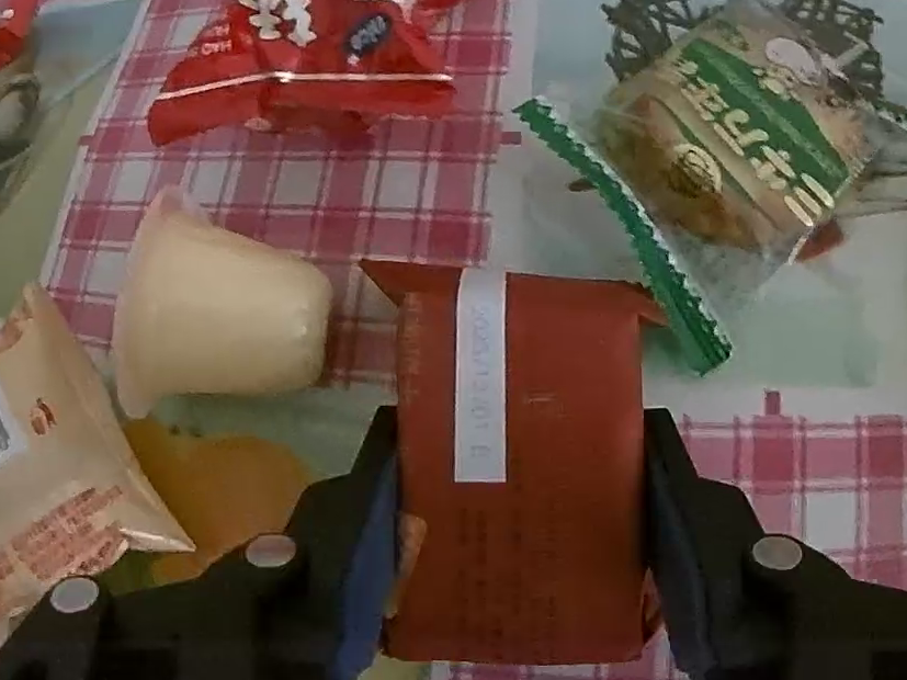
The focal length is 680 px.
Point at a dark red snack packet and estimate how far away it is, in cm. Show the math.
Location: (521, 449)
Opposite edges: (401, 463), (642, 462)
Size in the image = √((642 − 401)² + (463 − 462)²) = 241 px
Real size ≈ 3.6 cm
Depth = focal length × real size ÷ size in the image = 680 × 3.6 ÷ 241 = 10.2 cm
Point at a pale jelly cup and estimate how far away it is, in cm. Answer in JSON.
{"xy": [212, 318], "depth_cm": 11.5}
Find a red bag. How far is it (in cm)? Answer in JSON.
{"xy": [328, 21], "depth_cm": 13.2}
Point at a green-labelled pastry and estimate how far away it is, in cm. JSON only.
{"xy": [735, 143], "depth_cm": 13.1}
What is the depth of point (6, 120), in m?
0.180
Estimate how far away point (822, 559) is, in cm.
6.9
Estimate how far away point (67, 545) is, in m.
0.103
